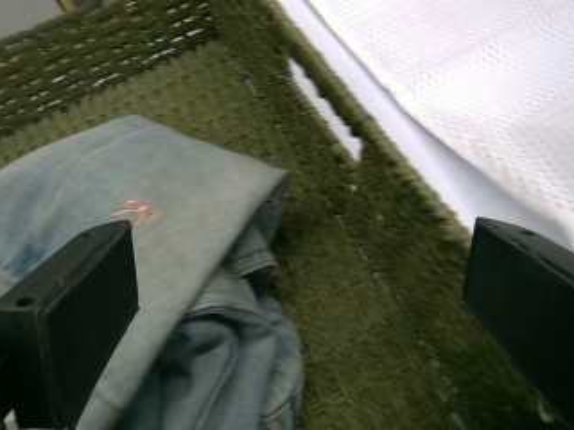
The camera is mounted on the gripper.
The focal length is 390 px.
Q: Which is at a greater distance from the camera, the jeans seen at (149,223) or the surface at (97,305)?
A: jeans seen at (149,223)
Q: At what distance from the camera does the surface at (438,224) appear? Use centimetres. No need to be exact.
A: 15
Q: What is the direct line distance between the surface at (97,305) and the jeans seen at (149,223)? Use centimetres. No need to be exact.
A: 12
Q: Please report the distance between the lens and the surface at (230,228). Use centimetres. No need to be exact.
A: 19
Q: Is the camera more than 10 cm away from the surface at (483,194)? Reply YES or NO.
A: YES
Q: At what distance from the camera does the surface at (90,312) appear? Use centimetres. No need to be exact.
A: 7
